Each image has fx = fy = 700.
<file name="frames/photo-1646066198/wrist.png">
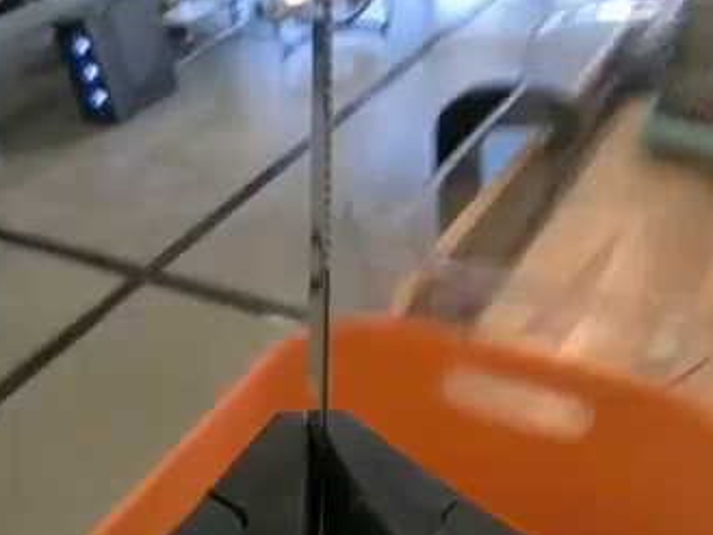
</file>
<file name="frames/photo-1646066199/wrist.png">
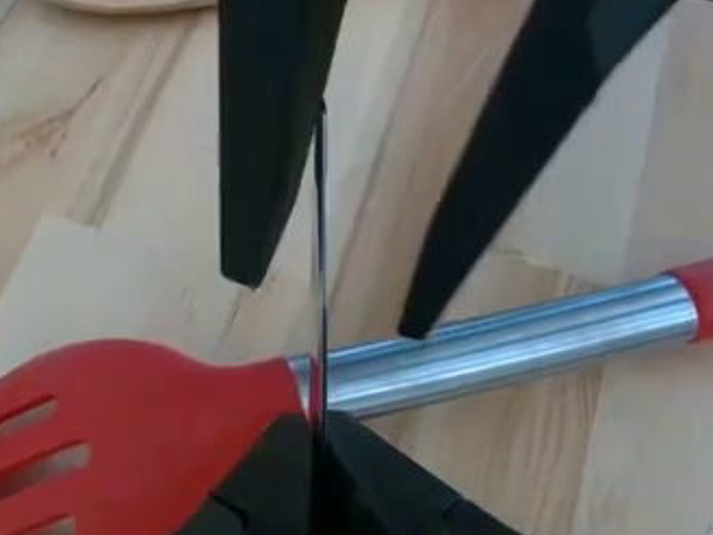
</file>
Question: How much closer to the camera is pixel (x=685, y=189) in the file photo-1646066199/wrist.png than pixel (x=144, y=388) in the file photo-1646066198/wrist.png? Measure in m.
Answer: 1.4 m.

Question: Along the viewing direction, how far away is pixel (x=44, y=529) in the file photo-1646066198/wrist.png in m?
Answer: 1.3 m.

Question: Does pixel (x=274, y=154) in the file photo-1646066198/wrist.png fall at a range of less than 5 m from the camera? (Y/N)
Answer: Y.

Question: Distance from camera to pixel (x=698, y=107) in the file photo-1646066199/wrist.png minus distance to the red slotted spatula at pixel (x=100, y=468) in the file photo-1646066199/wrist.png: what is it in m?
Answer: 0.1 m.

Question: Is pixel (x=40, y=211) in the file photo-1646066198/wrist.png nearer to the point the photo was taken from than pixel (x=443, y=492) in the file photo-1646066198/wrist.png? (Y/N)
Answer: N.

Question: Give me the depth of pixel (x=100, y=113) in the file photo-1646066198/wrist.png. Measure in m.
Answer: 3.2 m.

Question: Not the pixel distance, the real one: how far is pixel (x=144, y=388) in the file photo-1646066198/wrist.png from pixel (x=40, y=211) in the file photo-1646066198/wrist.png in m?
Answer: 1.2 m.

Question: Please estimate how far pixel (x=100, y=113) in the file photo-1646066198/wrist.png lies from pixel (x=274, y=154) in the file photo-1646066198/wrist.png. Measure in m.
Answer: 1.1 m.

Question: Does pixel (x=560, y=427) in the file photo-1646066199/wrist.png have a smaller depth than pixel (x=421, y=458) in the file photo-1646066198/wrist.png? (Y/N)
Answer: Y.

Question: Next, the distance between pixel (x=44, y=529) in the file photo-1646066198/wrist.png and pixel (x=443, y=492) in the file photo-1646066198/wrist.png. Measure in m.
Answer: 1.5 m.

